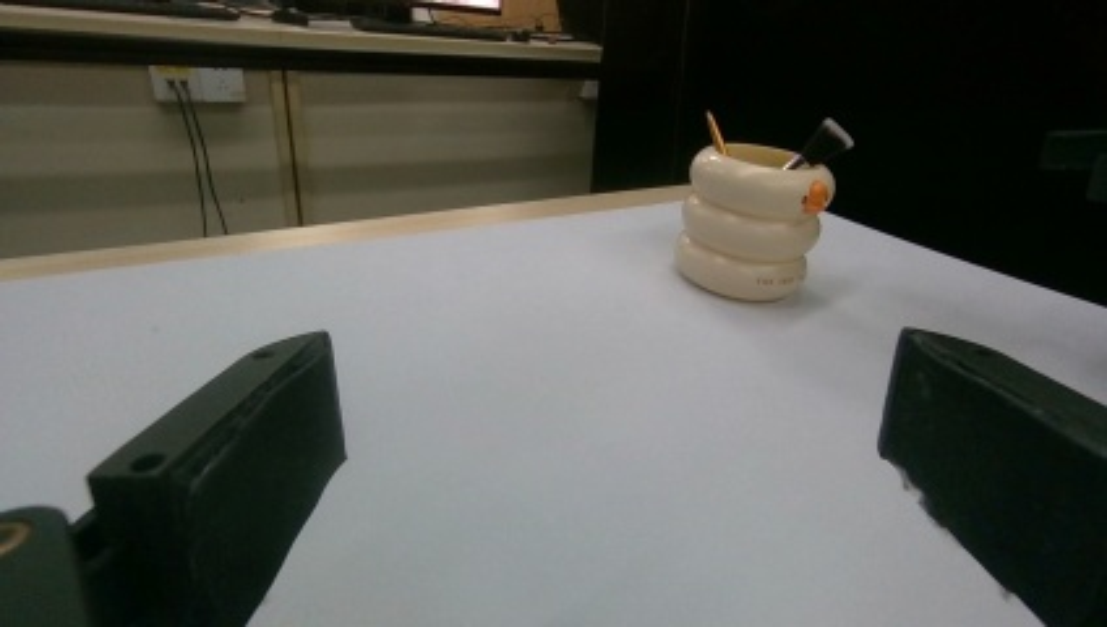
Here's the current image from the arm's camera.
### If I push the cup from its left side, will it move away from the centre or toward the centre of the photo?
[A] away from the centre [B] toward the centre
A

### Which side edge, right or left, would the cup leave the frame through if it took the shortest horizontal path out?
[A] left [B] right
B

